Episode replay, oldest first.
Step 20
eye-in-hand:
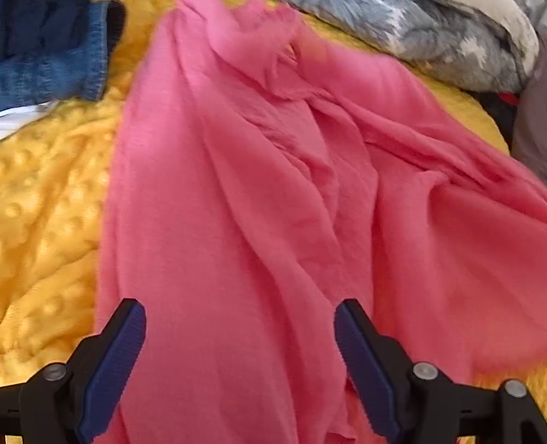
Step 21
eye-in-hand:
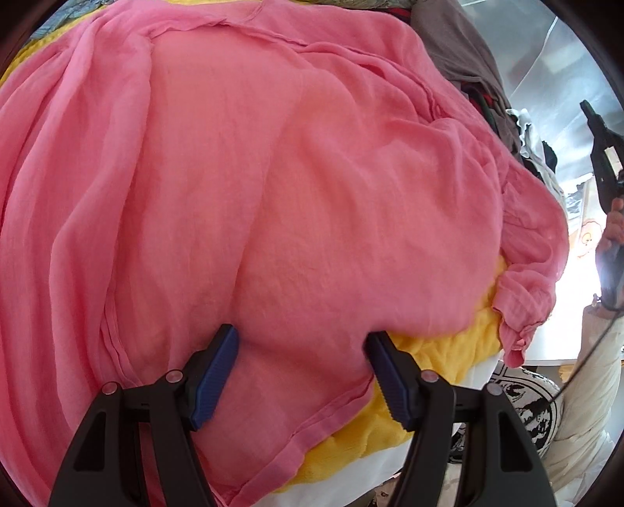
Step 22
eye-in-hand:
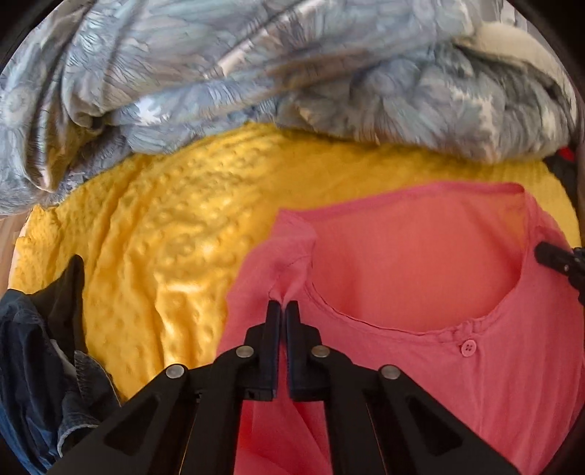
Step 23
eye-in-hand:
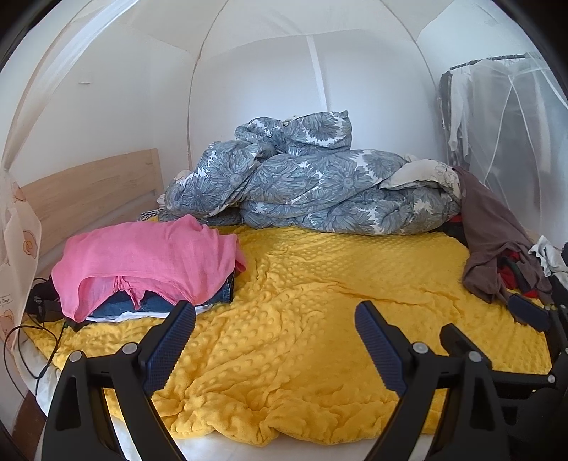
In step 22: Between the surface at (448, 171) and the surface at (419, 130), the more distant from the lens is the surface at (448, 171).
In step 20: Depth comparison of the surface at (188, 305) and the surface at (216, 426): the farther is the surface at (188, 305).
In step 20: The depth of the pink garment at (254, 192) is 196 mm.
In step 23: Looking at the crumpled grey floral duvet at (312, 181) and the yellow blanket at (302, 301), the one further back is the crumpled grey floral duvet.
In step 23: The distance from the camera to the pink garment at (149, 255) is 338 mm.
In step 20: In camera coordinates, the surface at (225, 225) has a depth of 189 mm.
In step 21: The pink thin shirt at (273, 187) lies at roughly 111 mm from the camera.
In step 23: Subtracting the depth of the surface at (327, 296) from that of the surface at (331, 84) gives 680 mm.
